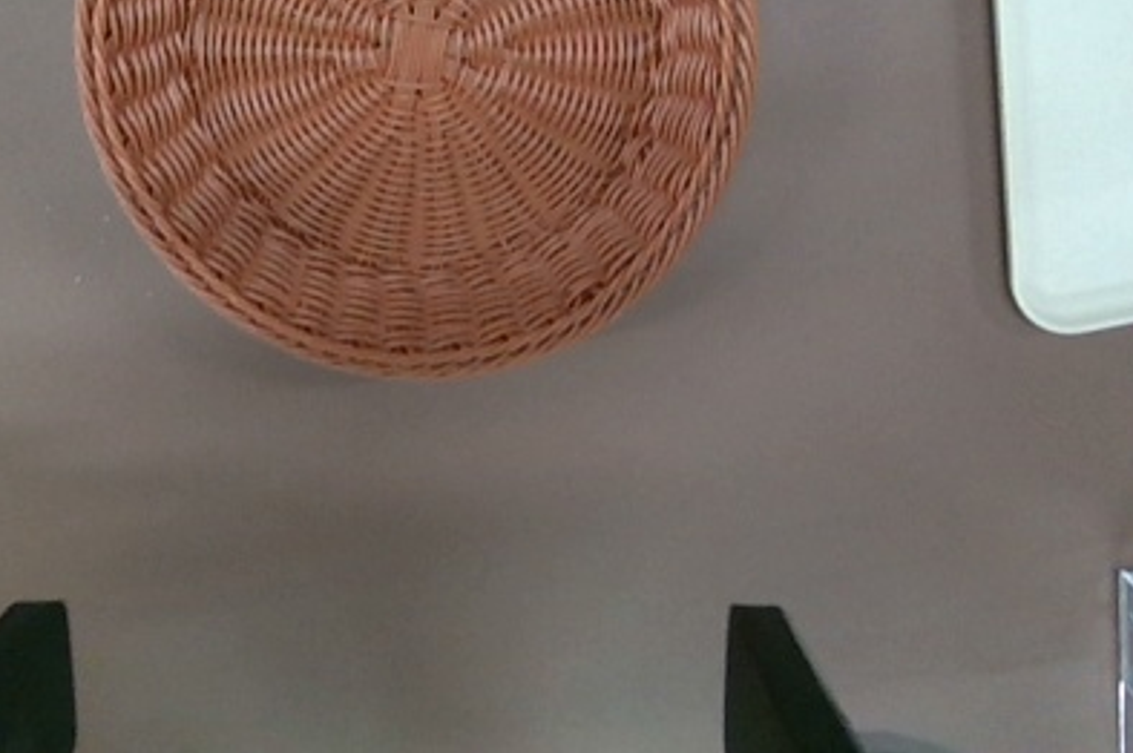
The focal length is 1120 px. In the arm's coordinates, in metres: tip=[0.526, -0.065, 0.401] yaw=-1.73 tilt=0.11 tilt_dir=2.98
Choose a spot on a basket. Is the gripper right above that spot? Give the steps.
Basket: at (415, 35)
Where the gripper would land: (460, 158)
Error right in the image ≈ -0.019 m
Error up in the image ≈ 0.058 m
Image right, in the arm's axes = (cos(yaw), sin(yaw)) = (cos(-1.73), sin(-1.73)) = (-0.159, -0.987)
Image up, in the arm's axes = (-sin(yaw), cos(yaw)) = (0.987, -0.159)
Move = error right × image right + error up × image up = -0.019 × (-0.159, -0.987) + 0.058 × (0.987, -0.159) = (0.060, 0.010) m
New position = tip + move = (0.526, -0.065) + (0.060, 0.010) = (0.586, -0.055) m
Length of the move = √(0.060² + 0.010²) = 0.061 m
Lined up (within 0.02 m)? 0.061 ≥ 0.02, so no
